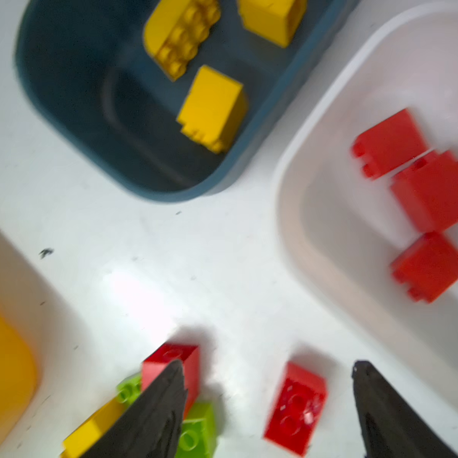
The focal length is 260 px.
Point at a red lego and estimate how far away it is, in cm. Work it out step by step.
Pixel: (295, 408)
Edge pixels: (275, 401), (318, 418)
Span in the image = √((318 − 275)² + (418 − 401)²) = 46 px
Actual span ≈ 3.2 cm
Distance = focal length × actual span ÷ span in the image = 260 × 3.2 ÷ 46 = 18.1 cm
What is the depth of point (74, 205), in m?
0.228
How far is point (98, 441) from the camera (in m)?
0.062
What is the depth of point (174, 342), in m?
0.218
